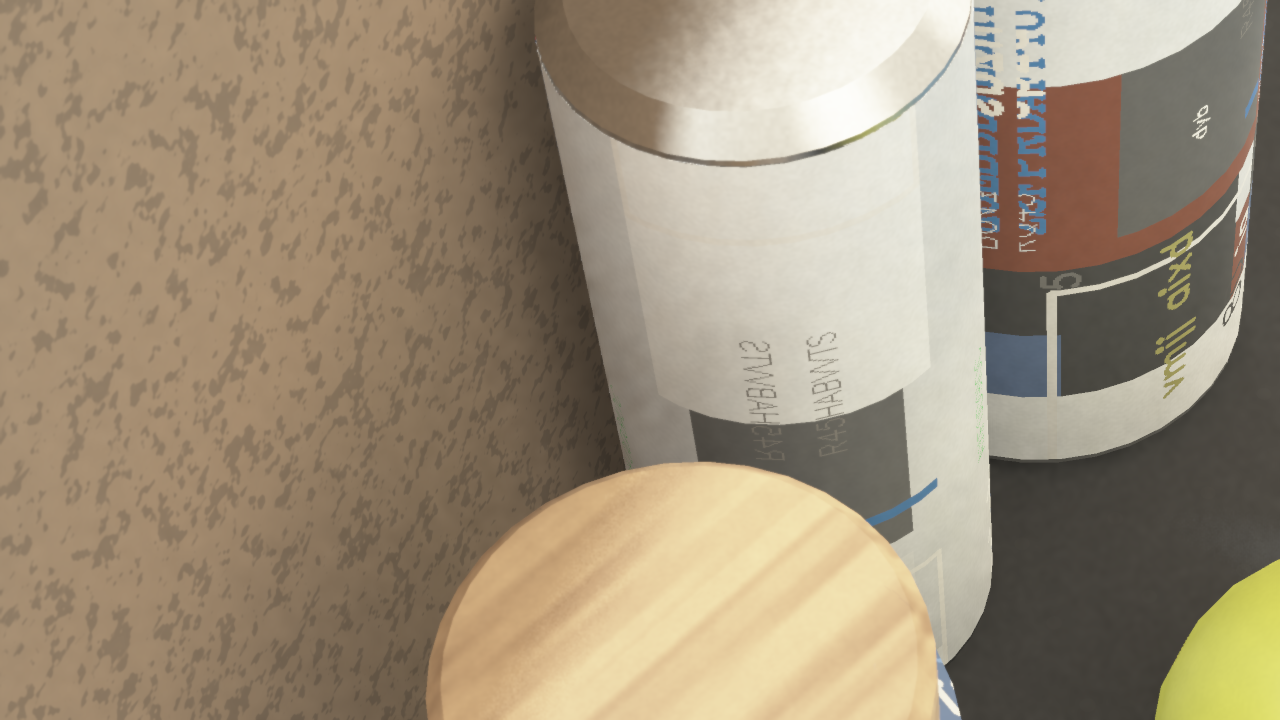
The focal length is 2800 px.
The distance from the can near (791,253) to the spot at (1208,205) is 0.099 metres.
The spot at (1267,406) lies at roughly 0.450 metres from the camera.
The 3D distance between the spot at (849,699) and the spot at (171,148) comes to 0.093 metres.
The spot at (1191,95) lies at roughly 0.385 metres from the camera.
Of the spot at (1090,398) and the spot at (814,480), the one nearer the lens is the spot at (814,480).
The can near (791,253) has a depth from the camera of 0.335 metres.
